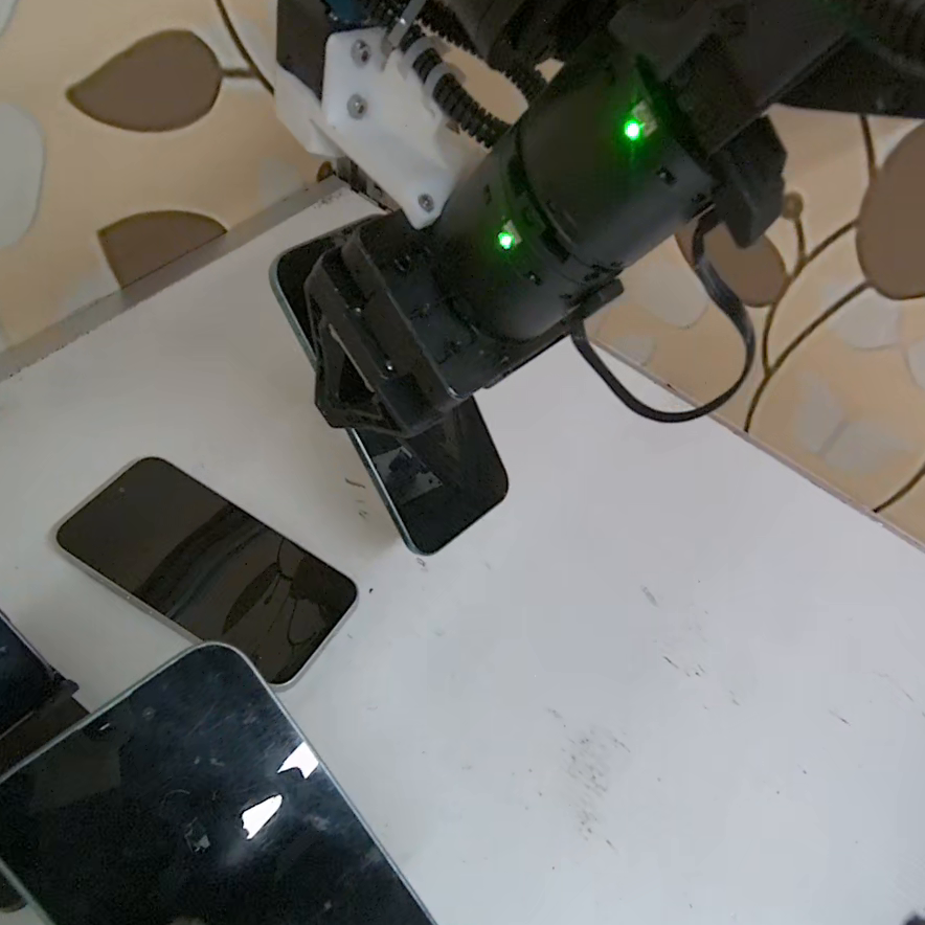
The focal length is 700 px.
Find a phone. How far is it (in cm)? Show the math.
Location: (153, 534)
Edge pixels: (95, 494), (325, 642)
Apparent size = √((325 − 95)² + (642 − 494)²) = 274 px
Physical size ≈ 14.8 cm
Distance = focal length × physical size ÷ apparent size = 700 × 14.8 ÷ 274 = 37.8 cm
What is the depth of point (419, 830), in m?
0.339
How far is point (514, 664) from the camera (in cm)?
39.7
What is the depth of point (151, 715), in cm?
18.9
